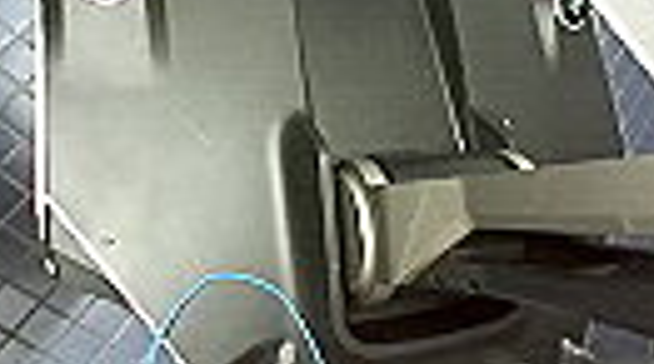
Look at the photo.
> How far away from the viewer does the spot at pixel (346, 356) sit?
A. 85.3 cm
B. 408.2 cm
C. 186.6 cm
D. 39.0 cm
D.
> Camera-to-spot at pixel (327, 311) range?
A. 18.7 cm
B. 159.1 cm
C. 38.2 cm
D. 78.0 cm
C.
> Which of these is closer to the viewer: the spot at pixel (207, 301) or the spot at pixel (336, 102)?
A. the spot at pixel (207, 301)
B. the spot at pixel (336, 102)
A.
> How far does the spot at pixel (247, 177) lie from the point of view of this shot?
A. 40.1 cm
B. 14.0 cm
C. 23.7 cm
A.
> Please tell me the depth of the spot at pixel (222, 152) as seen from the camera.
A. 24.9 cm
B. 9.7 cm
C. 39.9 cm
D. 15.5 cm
C.
